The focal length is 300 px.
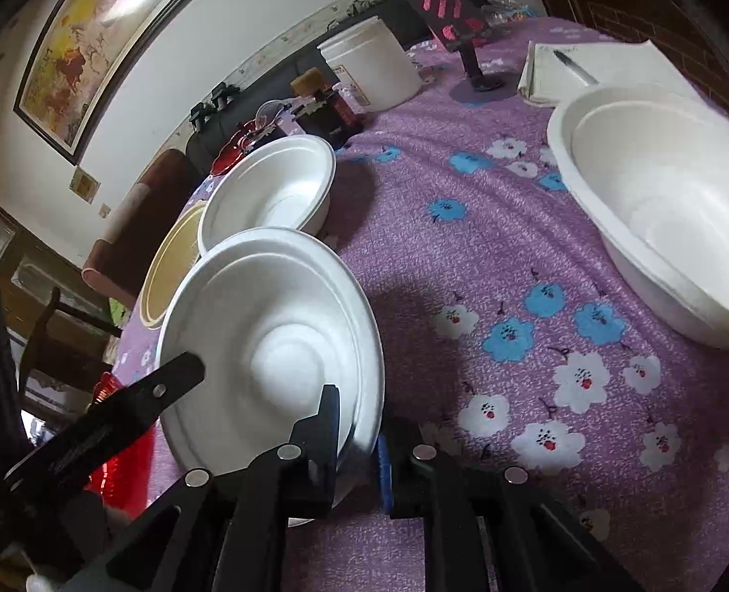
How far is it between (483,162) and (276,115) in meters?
0.284

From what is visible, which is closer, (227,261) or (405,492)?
(405,492)

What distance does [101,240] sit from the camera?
0.983 metres

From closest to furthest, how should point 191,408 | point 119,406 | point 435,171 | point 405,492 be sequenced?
point 405,492, point 119,406, point 191,408, point 435,171

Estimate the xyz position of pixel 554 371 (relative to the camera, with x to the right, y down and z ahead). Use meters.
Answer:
(0.076, 0.029, 0.099)

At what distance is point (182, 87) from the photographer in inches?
46.06

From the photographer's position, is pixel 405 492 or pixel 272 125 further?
pixel 272 125

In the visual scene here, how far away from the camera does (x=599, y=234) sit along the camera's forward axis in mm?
111

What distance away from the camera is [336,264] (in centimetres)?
11.0

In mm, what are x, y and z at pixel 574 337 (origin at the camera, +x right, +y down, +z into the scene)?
(87, 15, 101)

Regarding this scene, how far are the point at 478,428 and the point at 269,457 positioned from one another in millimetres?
79

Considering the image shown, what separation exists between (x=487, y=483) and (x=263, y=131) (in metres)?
0.411

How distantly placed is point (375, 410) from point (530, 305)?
0.267ft

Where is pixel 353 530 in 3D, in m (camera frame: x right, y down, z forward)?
(-0.003, 0.103, 0.102)

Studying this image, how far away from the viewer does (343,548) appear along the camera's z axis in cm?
9.8

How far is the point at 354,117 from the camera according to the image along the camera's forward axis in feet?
0.950

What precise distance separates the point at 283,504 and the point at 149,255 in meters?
1.584

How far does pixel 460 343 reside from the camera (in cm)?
12.8

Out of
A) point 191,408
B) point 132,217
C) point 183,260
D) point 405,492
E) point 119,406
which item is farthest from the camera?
point 132,217

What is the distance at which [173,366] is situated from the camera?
0.126m

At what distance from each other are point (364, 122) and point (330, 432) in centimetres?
32.5

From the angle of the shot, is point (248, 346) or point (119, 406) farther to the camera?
point (248, 346)

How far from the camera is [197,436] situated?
132 mm
